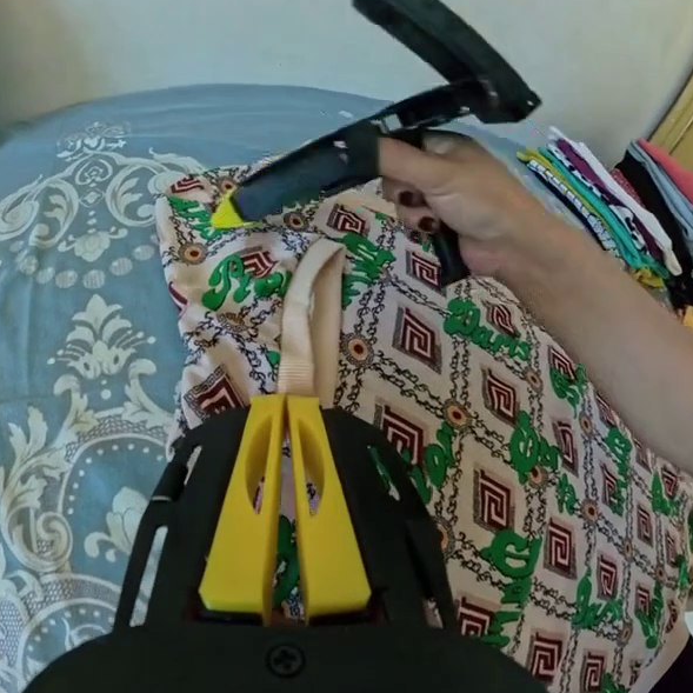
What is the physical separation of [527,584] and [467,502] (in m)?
0.10

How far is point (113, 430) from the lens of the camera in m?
0.19

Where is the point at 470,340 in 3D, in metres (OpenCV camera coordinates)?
(0.131, -0.009, 0.346)

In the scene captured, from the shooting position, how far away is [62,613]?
0.352 ft

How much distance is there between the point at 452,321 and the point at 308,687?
1.143 feet

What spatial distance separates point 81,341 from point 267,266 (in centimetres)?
17.8

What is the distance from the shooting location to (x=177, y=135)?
0.41 meters

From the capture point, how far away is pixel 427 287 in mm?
368

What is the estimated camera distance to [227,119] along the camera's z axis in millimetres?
476

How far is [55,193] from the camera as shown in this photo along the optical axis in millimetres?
295

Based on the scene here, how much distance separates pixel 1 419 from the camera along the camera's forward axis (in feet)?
0.52

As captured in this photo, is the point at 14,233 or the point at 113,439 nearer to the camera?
the point at 113,439

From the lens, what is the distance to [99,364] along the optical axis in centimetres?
21.1

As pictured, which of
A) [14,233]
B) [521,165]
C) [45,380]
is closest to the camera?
[45,380]

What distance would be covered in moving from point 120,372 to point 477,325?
0.35 metres

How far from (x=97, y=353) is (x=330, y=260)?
23.0 centimetres

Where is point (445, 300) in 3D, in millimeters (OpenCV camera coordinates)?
(110, -53, 367)

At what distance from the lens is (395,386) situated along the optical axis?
284mm

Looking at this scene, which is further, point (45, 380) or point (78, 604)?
point (45, 380)

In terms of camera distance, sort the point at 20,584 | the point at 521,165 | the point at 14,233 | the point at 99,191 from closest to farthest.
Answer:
the point at 20,584 < the point at 14,233 < the point at 99,191 < the point at 521,165

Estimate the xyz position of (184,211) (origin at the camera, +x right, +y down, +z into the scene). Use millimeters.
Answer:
(-166, -153, 316)

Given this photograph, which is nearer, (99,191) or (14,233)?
(14,233)

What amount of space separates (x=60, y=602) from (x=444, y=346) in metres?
0.39
